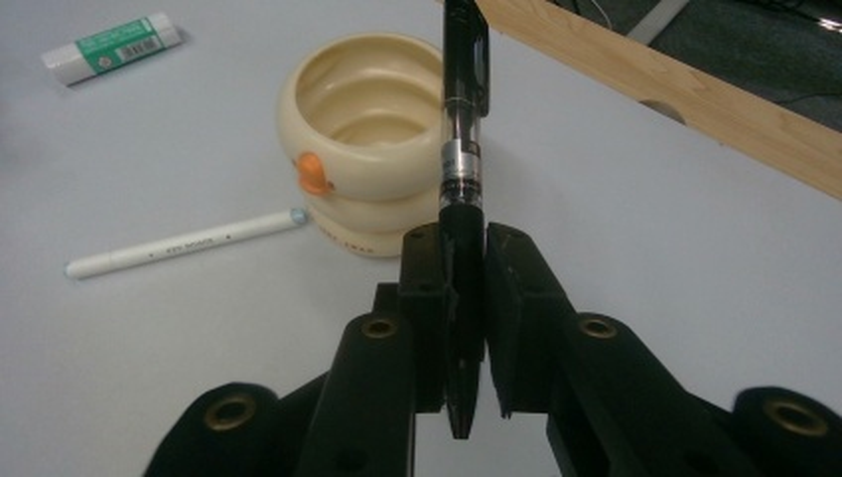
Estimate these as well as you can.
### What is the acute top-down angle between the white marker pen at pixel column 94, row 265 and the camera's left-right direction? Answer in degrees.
17°

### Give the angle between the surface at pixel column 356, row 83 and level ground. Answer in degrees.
88°

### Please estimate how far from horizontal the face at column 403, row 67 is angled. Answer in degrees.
89°

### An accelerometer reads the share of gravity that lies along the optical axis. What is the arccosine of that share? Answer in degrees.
28°

